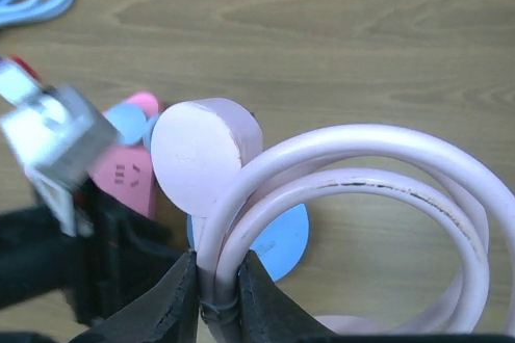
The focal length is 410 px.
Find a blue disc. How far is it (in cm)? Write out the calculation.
Position in the image: (127, 117)
Edges: (119, 104), (138, 143)
Apparent span = sqrt((138 - 119)^2 + (143 - 104)^2) = 43 px
Real span: about 3.8 cm
Distance = focal length * real span / apparent span = 410 * 3.8 / 43 = 36.2 cm
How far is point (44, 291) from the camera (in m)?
0.251
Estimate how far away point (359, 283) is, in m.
0.357
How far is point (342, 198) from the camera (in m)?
0.361
